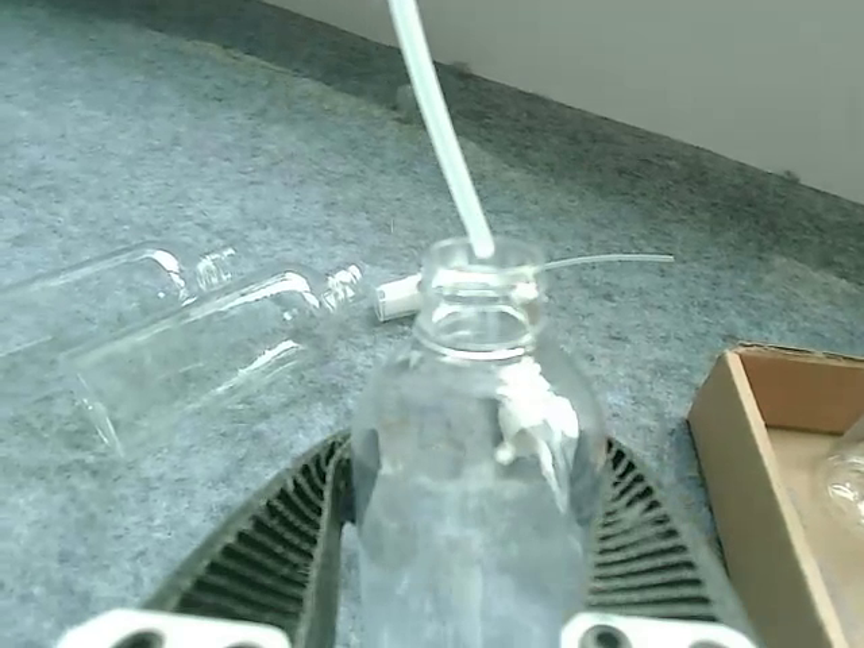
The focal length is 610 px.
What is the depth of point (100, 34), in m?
0.452
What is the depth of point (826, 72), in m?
0.361
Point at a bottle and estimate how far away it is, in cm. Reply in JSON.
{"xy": [257, 330], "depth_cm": 26.4}
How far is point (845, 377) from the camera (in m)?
0.233
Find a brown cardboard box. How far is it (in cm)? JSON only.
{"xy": [772, 405], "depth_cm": 24.3}
